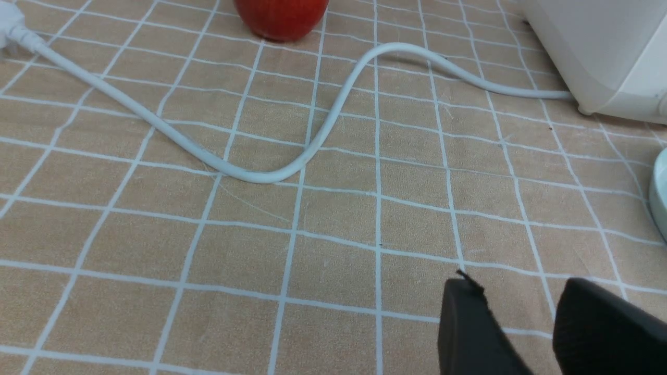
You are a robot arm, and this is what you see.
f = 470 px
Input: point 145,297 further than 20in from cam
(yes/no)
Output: No
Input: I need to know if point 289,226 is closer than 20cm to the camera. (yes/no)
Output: No
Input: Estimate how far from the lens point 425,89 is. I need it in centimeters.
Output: 39cm
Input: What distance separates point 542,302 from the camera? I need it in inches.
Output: 10in
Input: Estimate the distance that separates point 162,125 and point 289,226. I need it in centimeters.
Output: 11cm
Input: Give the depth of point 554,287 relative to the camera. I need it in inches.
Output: 11in
